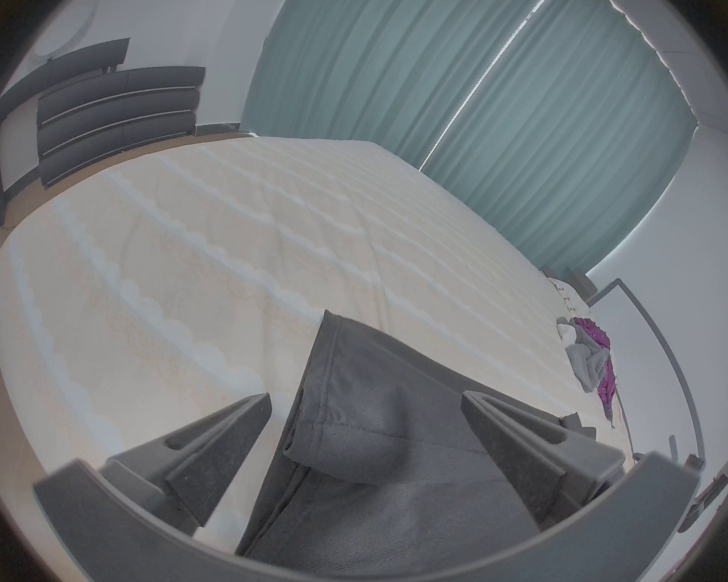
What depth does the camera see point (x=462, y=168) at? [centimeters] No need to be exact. Approximately 125 cm.
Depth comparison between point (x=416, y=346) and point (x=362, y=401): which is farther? Point (x=416, y=346).
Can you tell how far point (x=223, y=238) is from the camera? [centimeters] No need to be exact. Approximately 17 cm.
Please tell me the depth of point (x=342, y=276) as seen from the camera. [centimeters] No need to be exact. Approximately 21 cm.
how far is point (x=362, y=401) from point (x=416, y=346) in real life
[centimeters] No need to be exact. Approximately 10 cm.
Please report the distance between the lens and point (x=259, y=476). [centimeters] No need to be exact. Approximately 8 cm.
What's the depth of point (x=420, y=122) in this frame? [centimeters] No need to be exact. Approximately 115 cm.
